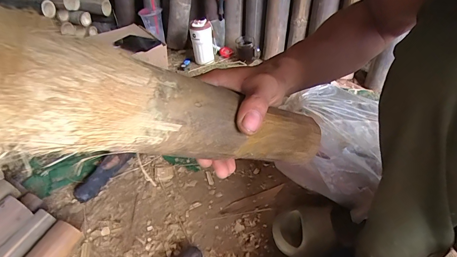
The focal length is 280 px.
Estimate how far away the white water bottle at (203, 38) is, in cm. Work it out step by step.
Endpoints: (198, 19), (206, 64)
Real span ≈ 16.4 cm
Span in the image = √((206 - 198)² + (64 - 19)²) = 46 px
Distance = focal length · real span / span in the image = 280 · 16.4 / 46 = 99.8 cm
